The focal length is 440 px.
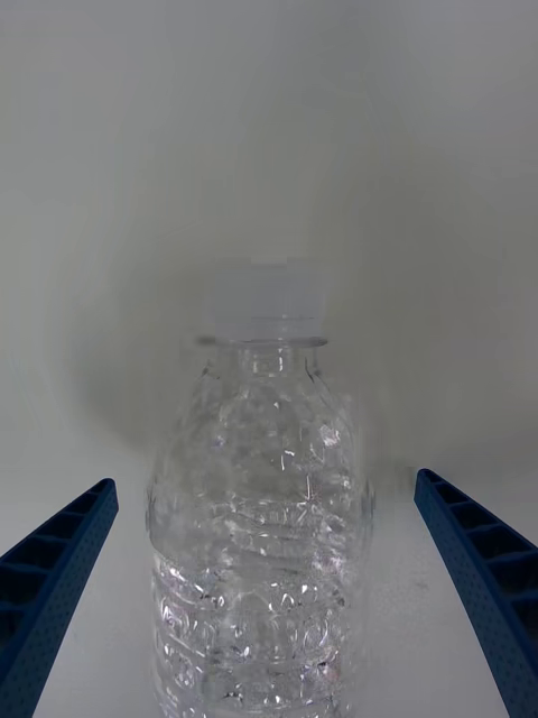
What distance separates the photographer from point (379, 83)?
12.8cm

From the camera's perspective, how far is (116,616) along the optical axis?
0.180 meters

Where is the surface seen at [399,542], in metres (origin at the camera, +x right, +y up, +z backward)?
(0.046, -0.061, -0.148)

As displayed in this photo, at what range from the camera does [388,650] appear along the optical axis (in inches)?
6.08

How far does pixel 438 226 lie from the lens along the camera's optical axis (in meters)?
0.130

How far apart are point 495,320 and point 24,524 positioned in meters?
0.196

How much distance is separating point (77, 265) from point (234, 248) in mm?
60

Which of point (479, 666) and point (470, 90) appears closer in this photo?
point (470, 90)

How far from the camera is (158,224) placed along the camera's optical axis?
0.150m

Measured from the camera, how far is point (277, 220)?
0.141 m

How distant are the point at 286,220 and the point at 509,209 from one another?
6.5 cm

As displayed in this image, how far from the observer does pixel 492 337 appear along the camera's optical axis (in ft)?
0.431

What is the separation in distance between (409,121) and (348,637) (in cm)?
17.2

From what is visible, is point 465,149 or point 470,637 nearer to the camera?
point 465,149

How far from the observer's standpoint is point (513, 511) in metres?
0.138

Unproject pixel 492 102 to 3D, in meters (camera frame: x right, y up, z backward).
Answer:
(0.064, 0.073, -0.122)
